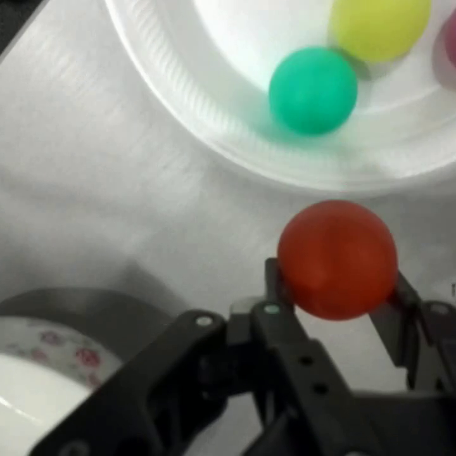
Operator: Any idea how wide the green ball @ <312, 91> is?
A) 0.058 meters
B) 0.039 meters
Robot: B)
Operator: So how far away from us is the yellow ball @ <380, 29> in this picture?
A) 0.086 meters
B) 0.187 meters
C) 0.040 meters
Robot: B)
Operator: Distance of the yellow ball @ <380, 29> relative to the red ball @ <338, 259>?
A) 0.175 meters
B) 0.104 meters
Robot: B)
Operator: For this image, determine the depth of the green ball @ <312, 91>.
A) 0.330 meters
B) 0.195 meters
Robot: B)
